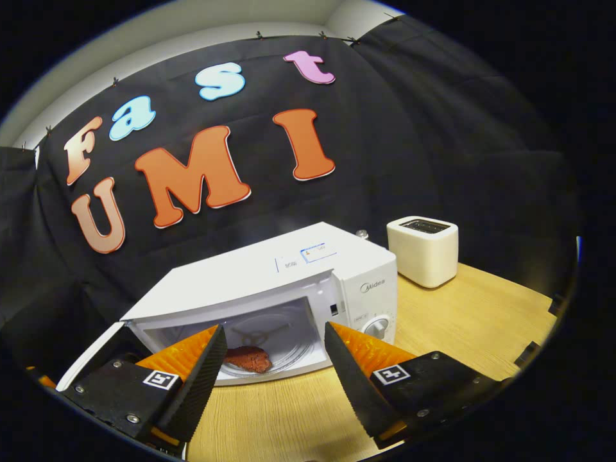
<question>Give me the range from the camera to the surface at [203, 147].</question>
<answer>Approximately 55.0 centimeters.</answer>
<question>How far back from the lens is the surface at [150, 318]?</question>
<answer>Approximately 18.9 centimeters.</answer>
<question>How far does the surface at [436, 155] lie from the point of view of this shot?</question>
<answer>Approximately 74.6 centimeters.</answer>
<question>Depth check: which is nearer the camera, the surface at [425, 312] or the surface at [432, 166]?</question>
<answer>The surface at [425, 312].</answer>
